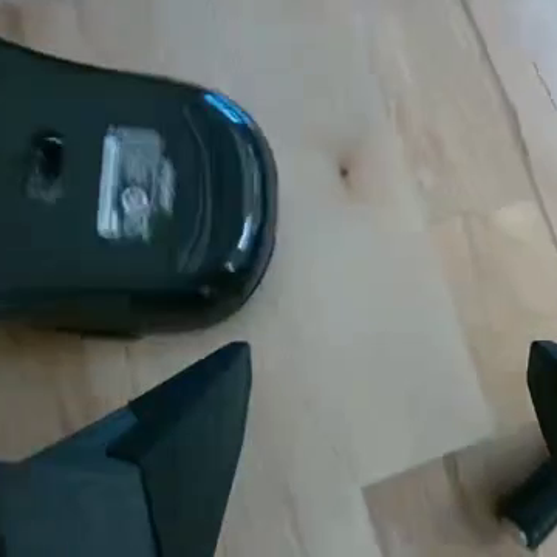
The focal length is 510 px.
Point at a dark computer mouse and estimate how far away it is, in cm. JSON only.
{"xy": [68, 180], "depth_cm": 10.4}
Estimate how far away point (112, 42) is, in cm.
14.8
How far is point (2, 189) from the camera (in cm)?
10.1
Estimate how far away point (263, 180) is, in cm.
11.7
